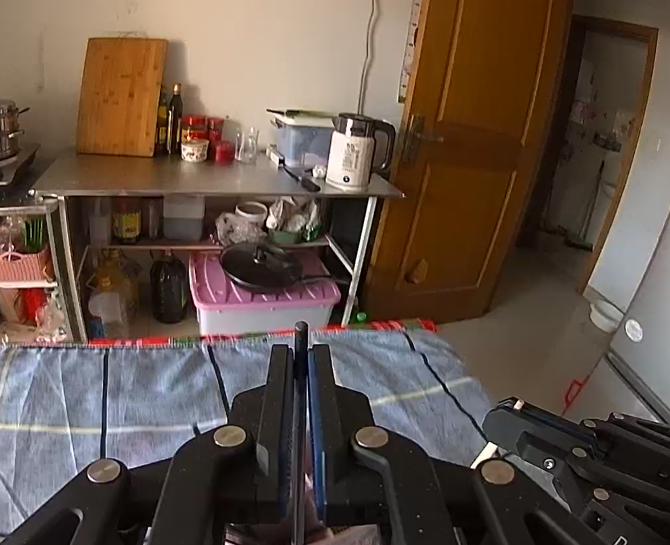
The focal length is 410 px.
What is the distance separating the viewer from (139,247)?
141.2 cm

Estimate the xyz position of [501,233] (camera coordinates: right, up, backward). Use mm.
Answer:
(810, 182, -1856)

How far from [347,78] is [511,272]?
1.877 metres

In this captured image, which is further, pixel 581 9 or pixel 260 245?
pixel 581 9

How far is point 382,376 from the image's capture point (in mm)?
611

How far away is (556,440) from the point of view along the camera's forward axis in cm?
14.9

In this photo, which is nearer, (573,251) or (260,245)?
(260,245)

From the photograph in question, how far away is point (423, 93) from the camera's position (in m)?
1.332

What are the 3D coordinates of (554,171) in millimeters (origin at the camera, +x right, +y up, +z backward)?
(1898, 829, -3044)

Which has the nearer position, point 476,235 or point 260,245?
point 260,245

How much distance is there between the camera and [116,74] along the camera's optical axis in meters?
1.172

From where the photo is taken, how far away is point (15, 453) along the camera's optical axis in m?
0.337

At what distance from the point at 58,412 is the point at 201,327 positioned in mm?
975

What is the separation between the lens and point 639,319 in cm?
82.5

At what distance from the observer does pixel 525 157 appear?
167.7 centimetres

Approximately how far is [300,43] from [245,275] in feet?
3.043

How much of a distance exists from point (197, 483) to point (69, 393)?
1.697ft
